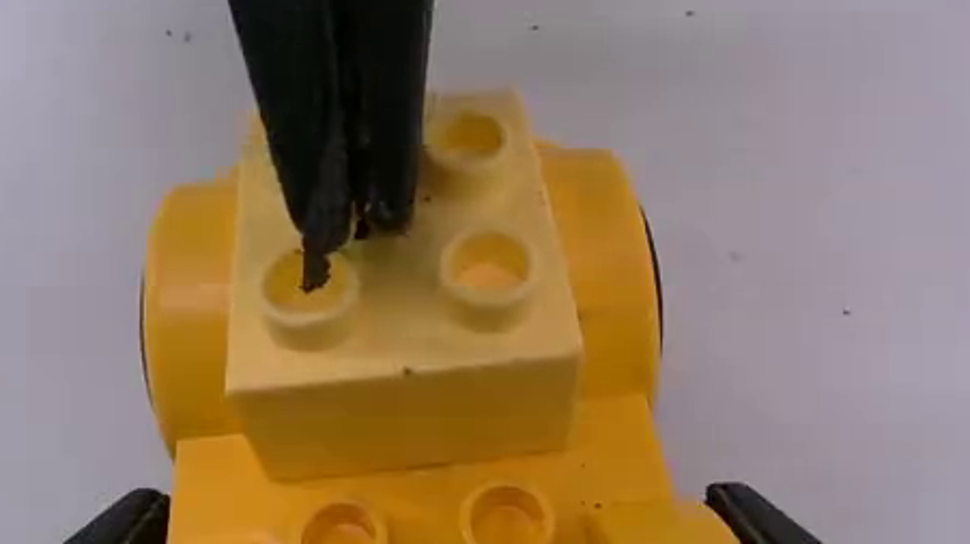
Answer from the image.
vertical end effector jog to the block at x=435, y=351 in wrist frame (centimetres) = 2.7 up
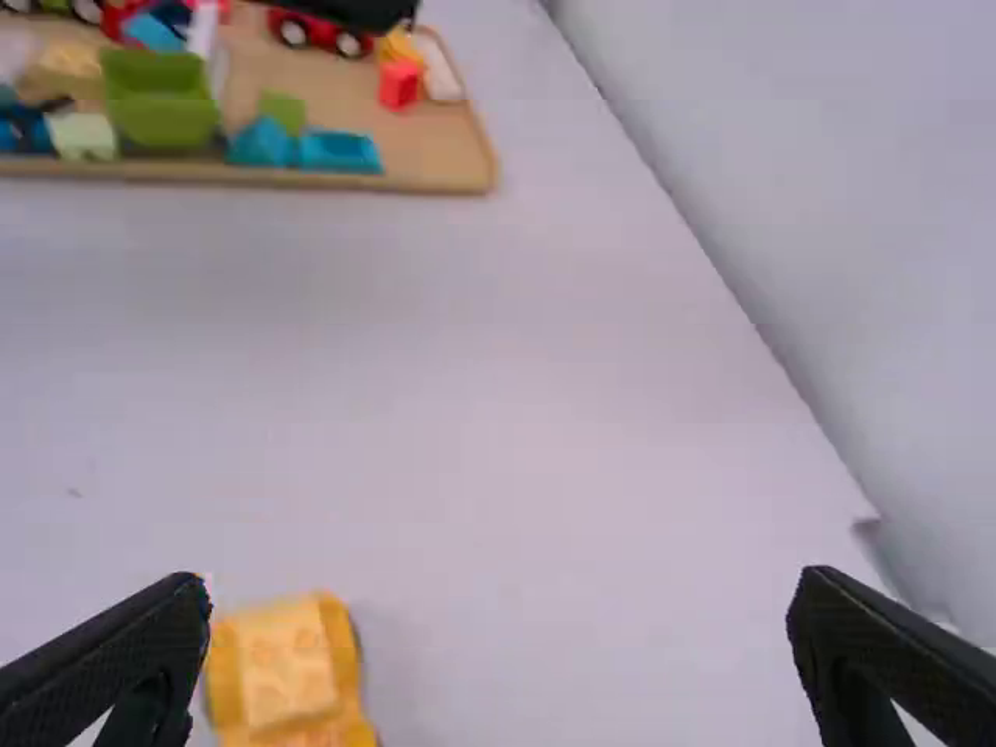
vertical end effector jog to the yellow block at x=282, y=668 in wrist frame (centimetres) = 12.1 down
